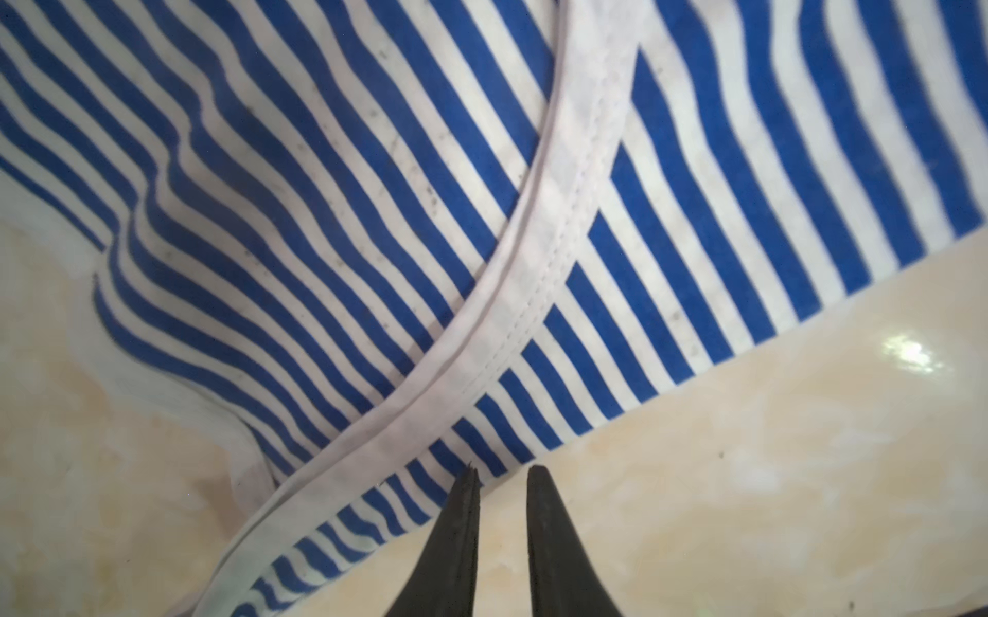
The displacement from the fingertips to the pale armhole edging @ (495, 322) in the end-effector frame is 0.001 meters right, 0.044 meters up and 0.014 meters forward.
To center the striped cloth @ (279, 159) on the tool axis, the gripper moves 0.049 meters left and 0.079 meters up.
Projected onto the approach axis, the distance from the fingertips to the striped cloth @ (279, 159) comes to 0.023 meters.
